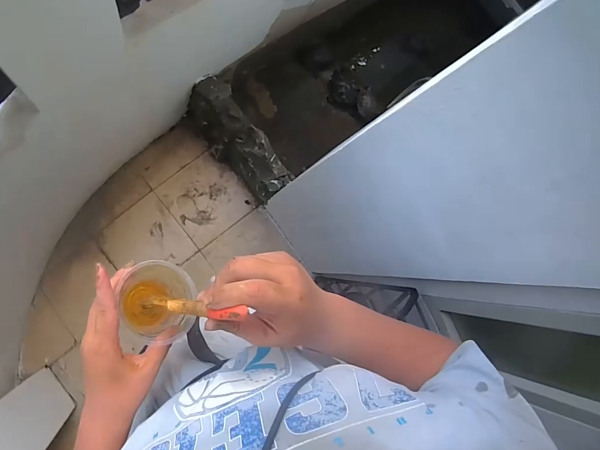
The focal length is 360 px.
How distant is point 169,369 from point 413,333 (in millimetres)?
303

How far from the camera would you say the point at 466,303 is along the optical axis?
0.898 metres

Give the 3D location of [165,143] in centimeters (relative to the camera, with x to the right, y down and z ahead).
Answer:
(-59.2, -38.3, 152.9)

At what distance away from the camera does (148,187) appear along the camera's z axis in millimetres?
1453

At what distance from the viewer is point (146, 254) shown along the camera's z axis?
1.383 m

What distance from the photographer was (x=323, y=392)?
0.868ft

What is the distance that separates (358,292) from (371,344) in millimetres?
913

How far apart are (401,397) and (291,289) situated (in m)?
0.127

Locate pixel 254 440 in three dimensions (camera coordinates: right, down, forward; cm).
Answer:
(-2.4, 15.3, 22.4)

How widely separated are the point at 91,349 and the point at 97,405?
0.211 feet

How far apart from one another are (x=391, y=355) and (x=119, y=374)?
28.9cm

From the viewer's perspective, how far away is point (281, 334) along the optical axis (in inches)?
12.38

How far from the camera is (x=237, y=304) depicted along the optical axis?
26.2 centimetres

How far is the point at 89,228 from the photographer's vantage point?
4.386 feet

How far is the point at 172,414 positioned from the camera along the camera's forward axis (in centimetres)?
30.3

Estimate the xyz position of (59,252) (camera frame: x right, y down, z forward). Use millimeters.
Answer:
(-1029, 104, 1307)

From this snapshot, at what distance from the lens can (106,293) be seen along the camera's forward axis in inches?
11.47
